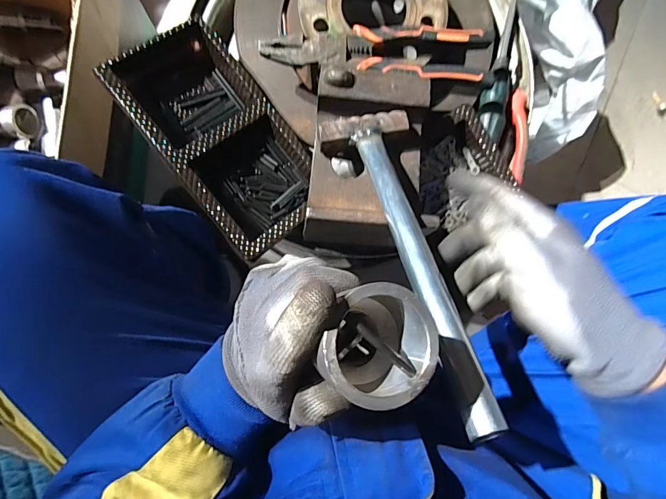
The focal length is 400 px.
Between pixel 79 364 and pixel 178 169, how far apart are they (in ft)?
0.581

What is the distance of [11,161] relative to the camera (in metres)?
0.263

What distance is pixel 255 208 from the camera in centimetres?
41.3

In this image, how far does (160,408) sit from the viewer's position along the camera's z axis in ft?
0.856

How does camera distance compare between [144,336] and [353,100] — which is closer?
[144,336]

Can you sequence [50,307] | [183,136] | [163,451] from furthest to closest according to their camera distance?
[183,136] → [50,307] → [163,451]

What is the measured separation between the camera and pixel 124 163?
59.5 centimetres

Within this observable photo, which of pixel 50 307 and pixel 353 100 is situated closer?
pixel 50 307

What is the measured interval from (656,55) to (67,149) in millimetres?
1083

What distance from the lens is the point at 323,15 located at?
0.385 m

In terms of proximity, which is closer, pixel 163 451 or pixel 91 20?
pixel 163 451

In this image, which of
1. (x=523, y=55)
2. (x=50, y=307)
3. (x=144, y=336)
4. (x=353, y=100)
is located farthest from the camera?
(x=523, y=55)

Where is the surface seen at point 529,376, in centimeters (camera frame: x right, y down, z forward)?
(17.9, 11.6, 36.7)

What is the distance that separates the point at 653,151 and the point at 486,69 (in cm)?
63.7

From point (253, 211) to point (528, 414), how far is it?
32.0 cm

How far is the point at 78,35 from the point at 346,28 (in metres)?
0.317

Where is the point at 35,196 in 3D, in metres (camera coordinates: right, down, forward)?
(-0.194, -0.035, 0.264)

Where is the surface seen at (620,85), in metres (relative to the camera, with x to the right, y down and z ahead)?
(0.587, -0.334, 0.824)

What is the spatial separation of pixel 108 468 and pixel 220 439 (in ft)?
0.227

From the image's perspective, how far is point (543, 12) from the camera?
0.579m

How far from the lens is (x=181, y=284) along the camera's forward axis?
13.98 inches

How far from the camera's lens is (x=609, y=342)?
233 millimetres

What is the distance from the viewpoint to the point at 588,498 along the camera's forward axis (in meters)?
0.306
